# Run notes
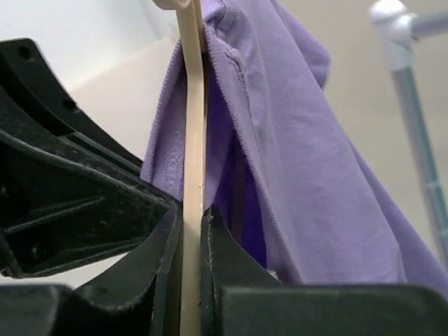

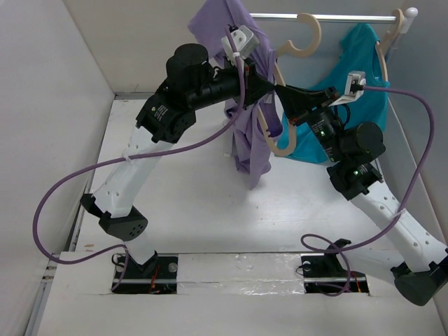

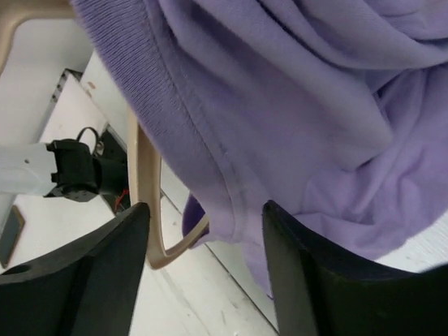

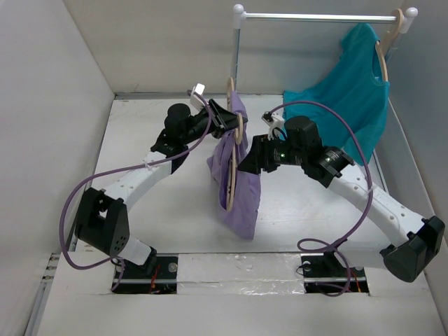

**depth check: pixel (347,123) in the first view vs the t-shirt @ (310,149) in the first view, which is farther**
pixel (347,123) in the first view

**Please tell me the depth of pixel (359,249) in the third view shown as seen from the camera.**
around 31.0 cm

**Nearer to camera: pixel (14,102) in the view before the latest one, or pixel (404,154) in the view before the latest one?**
pixel (404,154) in the view before the latest one

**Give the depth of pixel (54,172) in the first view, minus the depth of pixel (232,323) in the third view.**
-27.9 cm

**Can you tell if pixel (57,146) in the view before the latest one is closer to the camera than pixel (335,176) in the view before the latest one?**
no

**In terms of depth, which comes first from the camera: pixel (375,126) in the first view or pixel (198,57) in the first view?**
pixel (198,57) in the first view

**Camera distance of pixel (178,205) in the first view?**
around 14.4 cm

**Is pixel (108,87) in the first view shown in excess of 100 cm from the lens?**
no

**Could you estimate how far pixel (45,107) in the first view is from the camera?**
around 17.1 cm

